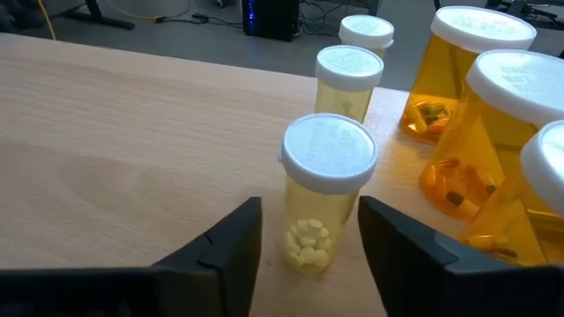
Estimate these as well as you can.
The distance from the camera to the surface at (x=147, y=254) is 4.5 inches.
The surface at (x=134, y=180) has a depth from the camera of 5.6 inches.
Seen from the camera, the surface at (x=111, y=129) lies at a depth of 6.5 inches.
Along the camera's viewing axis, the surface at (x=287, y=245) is 4.3 inches out.
